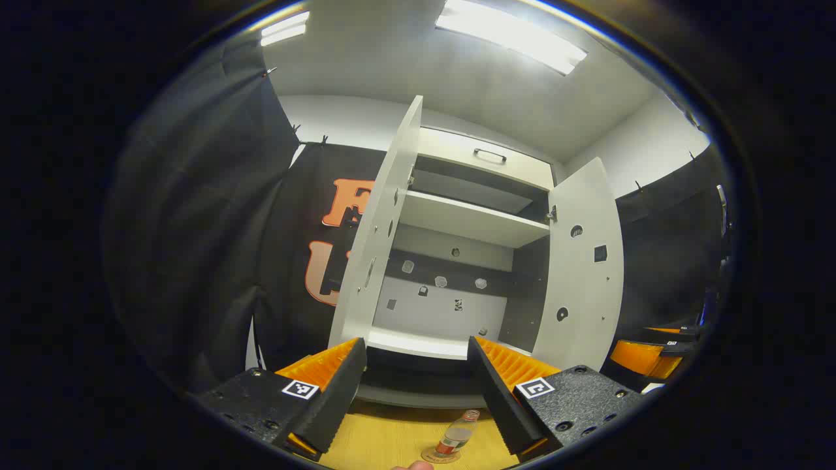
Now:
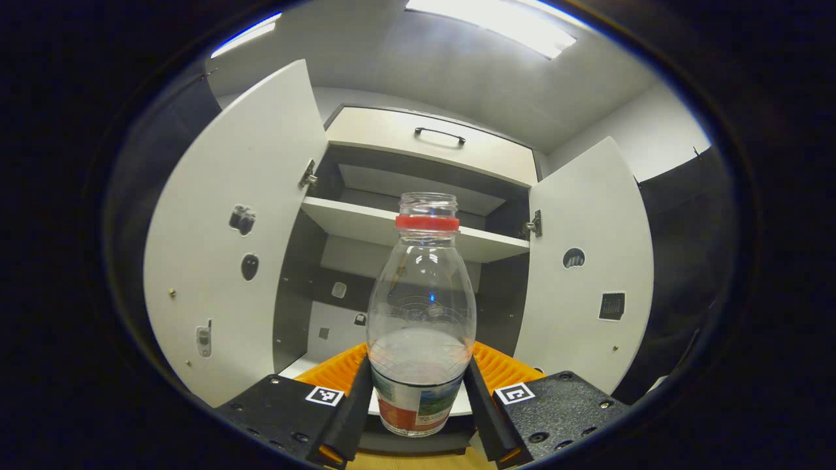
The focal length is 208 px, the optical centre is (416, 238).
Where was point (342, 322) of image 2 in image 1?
[408, 294]
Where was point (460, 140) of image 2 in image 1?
[503, 158]
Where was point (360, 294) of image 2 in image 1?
[423, 269]
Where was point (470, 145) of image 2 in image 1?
[509, 162]
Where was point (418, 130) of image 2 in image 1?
[476, 150]
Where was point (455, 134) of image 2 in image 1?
[500, 154]
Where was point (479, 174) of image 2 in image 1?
[515, 182]
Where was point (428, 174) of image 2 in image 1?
[482, 181]
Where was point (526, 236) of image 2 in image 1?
[547, 222]
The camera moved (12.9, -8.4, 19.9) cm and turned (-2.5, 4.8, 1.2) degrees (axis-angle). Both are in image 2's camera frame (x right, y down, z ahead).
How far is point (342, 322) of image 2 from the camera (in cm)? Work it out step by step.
Match in image 1: (408, 294)
Lens distortion: too large to triangulate
Depth by eye: about 53.6 cm
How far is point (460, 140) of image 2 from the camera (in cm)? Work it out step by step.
Match in image 1: (503, 158)
Lens distortion: too large to triangulate
Depth by eye: about 38.3 cm
